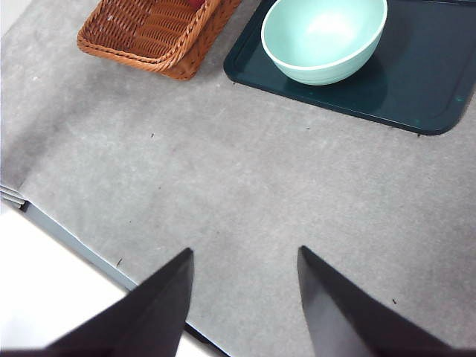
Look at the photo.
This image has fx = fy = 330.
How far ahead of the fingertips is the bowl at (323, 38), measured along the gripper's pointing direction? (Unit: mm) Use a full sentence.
Only counting the approach direction, the bowl at (323, 38) is forward of the fingertip plane by 310 mm.

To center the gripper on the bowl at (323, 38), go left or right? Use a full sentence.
The lateral correction needed for the bowl at (323, 38) is to the right.

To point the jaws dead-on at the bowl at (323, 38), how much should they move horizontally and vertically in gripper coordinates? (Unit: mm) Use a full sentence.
It's 91 mm to the right and 81 mm up in the gripper's frame.

